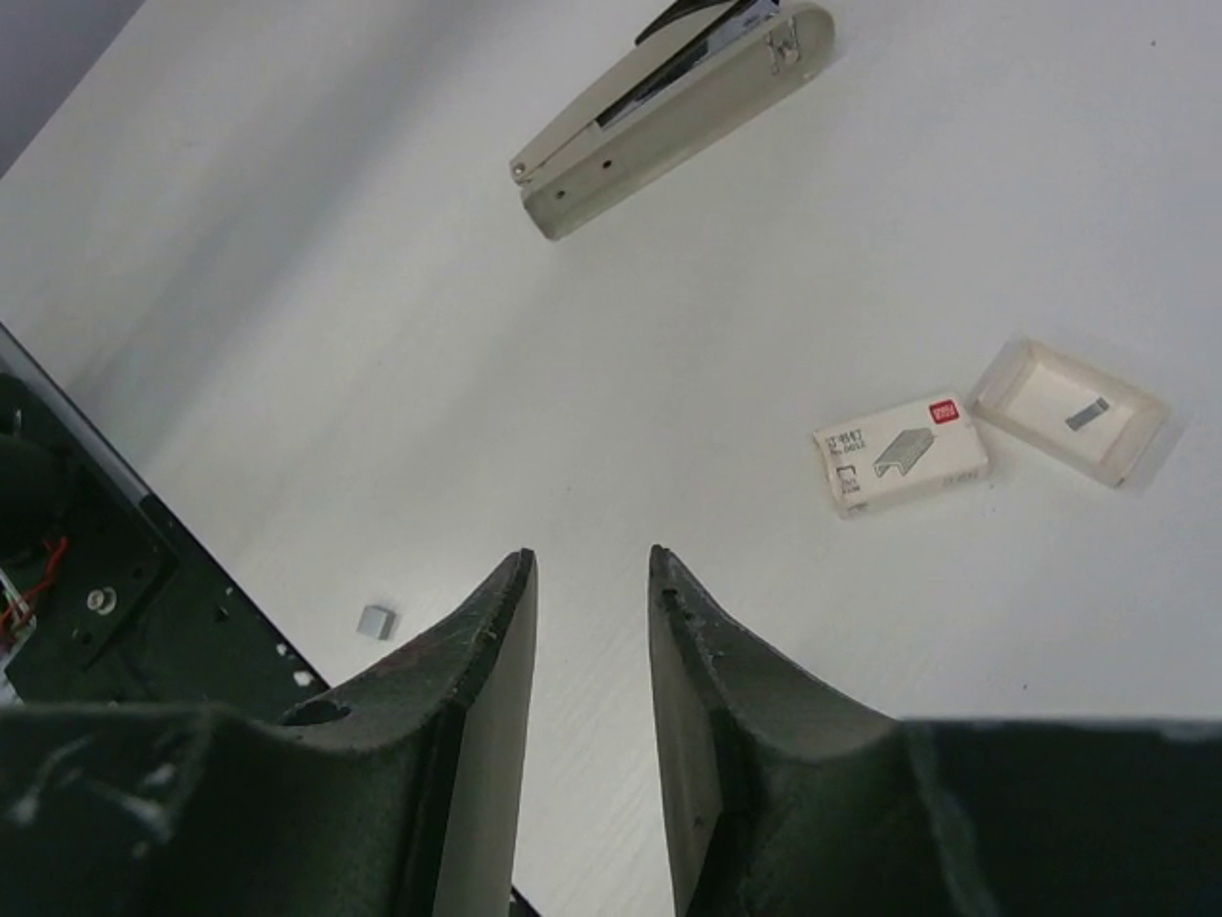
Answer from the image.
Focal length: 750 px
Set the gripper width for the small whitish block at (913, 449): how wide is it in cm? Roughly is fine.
It's about 3 cm across.
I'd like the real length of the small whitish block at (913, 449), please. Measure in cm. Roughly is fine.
Maybe 5 cm.
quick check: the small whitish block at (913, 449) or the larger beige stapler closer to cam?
The small whitish block, I think.
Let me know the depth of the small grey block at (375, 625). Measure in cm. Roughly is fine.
It's 32 cm away.
